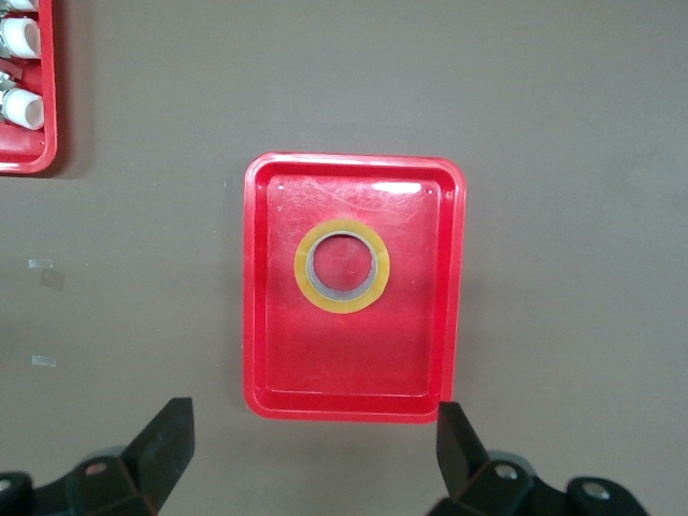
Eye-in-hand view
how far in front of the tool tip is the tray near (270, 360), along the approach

Approximately 37.5cm

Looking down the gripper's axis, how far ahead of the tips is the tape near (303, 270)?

Approximately 32.4cm

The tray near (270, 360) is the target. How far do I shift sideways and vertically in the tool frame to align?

8.6cm left / 11.8cm down

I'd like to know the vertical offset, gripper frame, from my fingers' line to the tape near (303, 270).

1.0cm up

